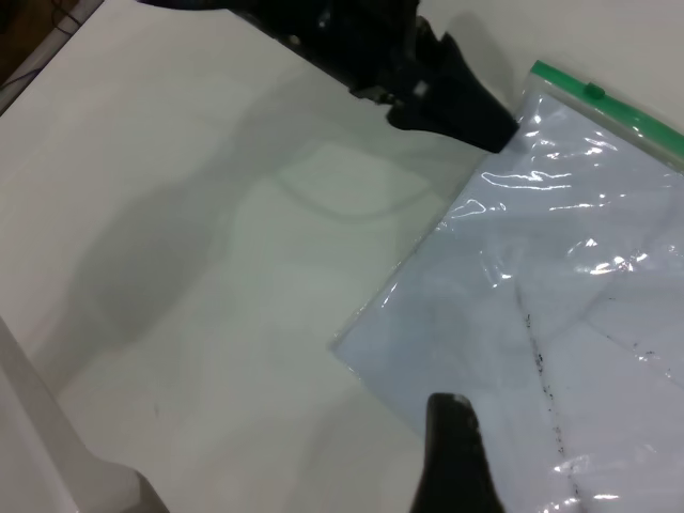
How far does the point at (661, 33) lie from the point of view of this shot? Answer: 0.397 m.
How far does the point at (486, 483) lie from the point of view of this shot? Answer: 0.092 m.
How far does the point at (220, 120) lie from the point of view of this shot? Answer: 0.503 m.
